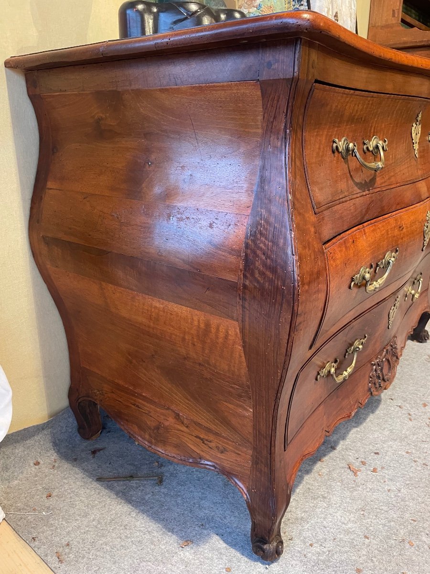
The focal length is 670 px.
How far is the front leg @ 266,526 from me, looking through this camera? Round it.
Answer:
143 centimeters
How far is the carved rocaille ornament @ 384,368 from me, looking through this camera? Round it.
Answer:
180 centimeters
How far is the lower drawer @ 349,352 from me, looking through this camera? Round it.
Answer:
155 centimeters
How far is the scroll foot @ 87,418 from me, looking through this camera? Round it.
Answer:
178 centimeters
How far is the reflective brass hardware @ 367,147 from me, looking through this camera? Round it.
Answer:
139 centimeters
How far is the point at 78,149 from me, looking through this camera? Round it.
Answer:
147 centimeters
